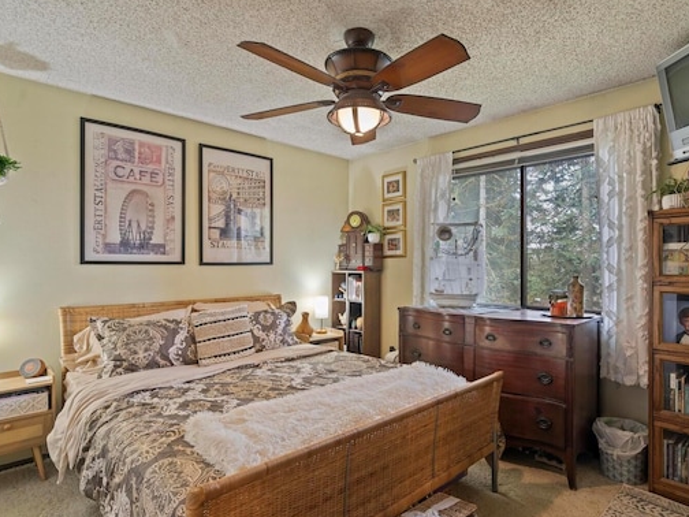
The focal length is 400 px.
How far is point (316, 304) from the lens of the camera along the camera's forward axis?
14.7 ft

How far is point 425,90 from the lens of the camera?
2.90 meters

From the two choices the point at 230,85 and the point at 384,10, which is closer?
the point at 384,10

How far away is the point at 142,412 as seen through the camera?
2.08 metres

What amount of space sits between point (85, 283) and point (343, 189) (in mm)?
2761

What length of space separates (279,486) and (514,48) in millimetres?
2542

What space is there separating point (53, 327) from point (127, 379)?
102 centimetres

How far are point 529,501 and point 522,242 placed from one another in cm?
198

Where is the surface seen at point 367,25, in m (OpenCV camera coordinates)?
(0.13, -1.24, 2.17)

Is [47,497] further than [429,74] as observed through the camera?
Yes

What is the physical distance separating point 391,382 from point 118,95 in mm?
2938

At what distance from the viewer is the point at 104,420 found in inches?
82.8

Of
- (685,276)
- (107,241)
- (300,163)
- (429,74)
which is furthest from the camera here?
(300,163)

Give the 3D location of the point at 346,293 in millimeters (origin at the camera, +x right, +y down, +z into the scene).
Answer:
(39, 392, 4527)

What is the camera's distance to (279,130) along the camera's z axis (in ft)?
13.0

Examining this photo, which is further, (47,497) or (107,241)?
(107,241)

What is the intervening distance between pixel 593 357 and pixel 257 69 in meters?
3.03

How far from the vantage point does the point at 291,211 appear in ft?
14.6

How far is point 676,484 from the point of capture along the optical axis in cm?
217

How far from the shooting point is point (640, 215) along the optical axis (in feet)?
8.44

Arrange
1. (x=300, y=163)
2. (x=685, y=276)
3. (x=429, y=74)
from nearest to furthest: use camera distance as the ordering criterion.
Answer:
(x=429, y=74), (x=685, y=276), (x=300, y=163)

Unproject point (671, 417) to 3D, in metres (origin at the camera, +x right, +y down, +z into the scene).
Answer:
(1.93, 0.94, 2.21)

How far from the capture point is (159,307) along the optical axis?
3503mm
